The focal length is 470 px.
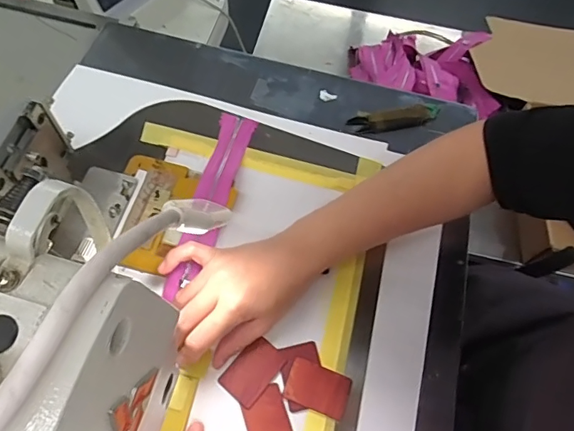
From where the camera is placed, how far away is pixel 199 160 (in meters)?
0.487

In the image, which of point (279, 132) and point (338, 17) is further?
point (338, 17)

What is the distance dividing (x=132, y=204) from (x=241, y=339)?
0.170m

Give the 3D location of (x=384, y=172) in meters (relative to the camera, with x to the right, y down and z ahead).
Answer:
(0.086, -0.038, 0.414)

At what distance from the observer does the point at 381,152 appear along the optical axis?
20.01 inches

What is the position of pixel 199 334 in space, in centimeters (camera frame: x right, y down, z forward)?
(-6.7, 9.1, 36.5)

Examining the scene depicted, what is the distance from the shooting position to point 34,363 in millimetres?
145

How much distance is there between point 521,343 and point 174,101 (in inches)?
17.70

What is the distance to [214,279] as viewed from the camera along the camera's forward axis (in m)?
0.376

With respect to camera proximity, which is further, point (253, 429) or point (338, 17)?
point (338, 17)

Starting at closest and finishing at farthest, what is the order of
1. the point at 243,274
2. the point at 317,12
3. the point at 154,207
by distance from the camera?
the point at 243,274
the point at 154,207
the point at 317,12

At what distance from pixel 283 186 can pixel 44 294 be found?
0.333 metres

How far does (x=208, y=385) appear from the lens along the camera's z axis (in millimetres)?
395

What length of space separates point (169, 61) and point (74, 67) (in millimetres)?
107

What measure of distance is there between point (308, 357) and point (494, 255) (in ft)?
1.564

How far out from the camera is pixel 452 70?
2.851 feet

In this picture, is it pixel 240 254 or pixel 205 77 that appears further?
pixel 205 77

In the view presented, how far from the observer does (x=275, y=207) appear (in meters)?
0.474

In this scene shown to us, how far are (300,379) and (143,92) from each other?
35.2 cm

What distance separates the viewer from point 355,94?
534 millimetres

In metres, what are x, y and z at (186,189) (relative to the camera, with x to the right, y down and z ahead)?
(-0.099, -0.026, 0.462)

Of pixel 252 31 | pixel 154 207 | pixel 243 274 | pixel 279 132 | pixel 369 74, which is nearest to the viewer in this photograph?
pixel 243 274

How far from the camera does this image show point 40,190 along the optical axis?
0.179 meters
